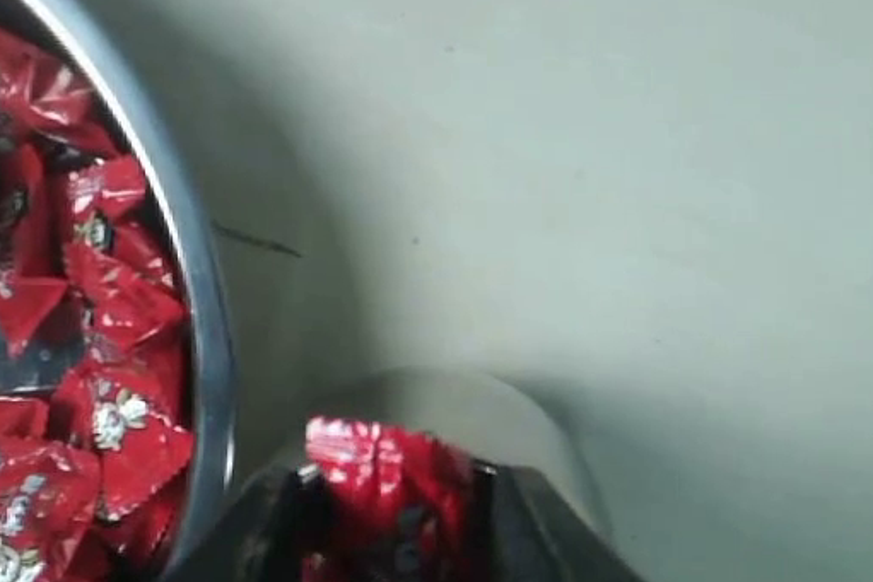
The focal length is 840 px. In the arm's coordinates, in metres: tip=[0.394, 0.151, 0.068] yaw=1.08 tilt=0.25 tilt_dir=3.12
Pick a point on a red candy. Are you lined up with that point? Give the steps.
Red candy: at (380, 461)
Going straight down, the gripper lands at: (398, 527)
Offset right in the picture ≈ -0.003 m
Offset up in the picture ≈ 0.011 m
Picture right, in the arm's axes = (cos(yaw), sin(yaw)) = (cos(1.08), sin(1.08)) = (0.471, 0.882)
Picture up, in the arm's axes = (-sin(yaw), cos(yaw)) = (-0.882, 0.471)
Move = offset right × picture right + offset up × picture up = -0.003 × (0.471, 0.882) + 0.011 × (-0.882, 0.471) = (-0.011, 0.003) m
Target = tip + move = (0.394, 0.151) + (-0.011, 0.003) = (0.383, 0.154) m
Length of the move = √((-0.011)² + 0.003²) = 0.011 m
Lined up (within 0.02 m)? 0.011 < 0.02, so yes
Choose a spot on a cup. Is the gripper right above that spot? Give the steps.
Cup: at (550, 425)
Going straight down, the gripper lands at: (398, 527)
Offset right in the picture ≈ 0.027 m
Offset up in the picture ≈ -0.007 m, ignoring height (the point only appears above the landing spot because of the viewpoint)
Picture right, in the arm's axes = (cos(yaw), sin(yaw)) = (cos(1.08), sin(1.08)) = (0.471, 0.882)
Picture up, in the arm's axes = (-sin(yaw), cos(yaw)) = (-0.882, 0.471)
Move = offset right × picture right + offset up × picture up = 0.027 × (0.471, 0.882) + (-0.007) × (-0.882, 0.471) = (0.019, 0.021) m
Target = tip + move = (0.394, 0.151) + (0.019, 0.021) = (0.413, 0.172) m
Length of the move = √(0.019² + 0.021²) = 0.028 m
Lined up (within 0.02 m)? 0.028 ≥ 0.02, so no
